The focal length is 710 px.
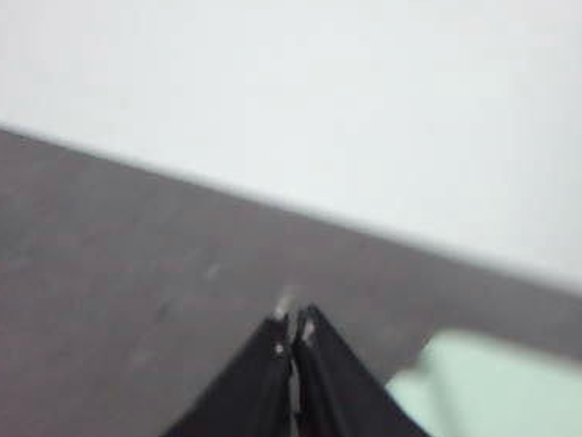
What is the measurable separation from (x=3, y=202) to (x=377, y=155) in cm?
36.9

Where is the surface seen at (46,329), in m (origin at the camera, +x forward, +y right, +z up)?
(0.432, -0.146, -0.066)

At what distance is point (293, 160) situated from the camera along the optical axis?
2.441ft

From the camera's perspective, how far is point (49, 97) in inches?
28.03

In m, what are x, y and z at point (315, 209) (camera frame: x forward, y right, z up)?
(0.765, 0.026, 0.010)

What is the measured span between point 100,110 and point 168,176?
0.095m

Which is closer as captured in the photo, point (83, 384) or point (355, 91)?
point (83, 384)

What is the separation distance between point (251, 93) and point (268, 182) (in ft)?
0.322

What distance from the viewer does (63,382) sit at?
0.394 meters

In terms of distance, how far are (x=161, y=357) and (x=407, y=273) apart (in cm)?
31.3

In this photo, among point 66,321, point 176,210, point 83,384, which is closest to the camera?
point 83,384

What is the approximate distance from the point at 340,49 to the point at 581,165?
288 millimetres

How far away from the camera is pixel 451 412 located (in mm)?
325

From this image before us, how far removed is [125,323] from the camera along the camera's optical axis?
463mm

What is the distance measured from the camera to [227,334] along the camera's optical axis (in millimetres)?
489

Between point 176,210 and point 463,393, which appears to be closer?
point 463,393

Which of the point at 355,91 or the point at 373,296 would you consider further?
the point at 355,91

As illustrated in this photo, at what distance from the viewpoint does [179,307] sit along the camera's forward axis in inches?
19.75

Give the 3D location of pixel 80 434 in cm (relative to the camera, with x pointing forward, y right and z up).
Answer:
(36.4, -10.4, -10.6)

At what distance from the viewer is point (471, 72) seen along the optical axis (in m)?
0.714

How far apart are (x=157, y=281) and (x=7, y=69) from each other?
31.9 centimetres

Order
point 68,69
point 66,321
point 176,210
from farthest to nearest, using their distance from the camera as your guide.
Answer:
point 68,69, point 176,210, point 66,321

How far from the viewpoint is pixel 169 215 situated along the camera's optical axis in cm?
64.0
